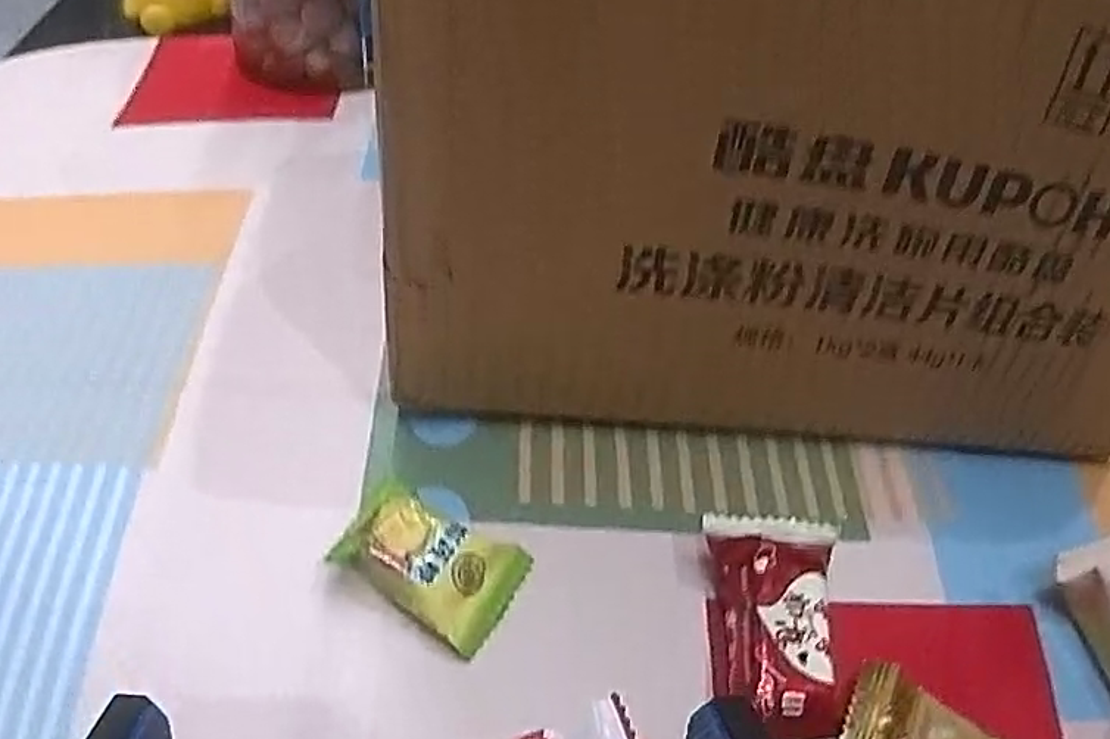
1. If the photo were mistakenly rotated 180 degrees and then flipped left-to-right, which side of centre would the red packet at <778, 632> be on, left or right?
right
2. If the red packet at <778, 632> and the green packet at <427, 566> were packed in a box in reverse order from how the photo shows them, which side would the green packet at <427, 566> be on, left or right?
right
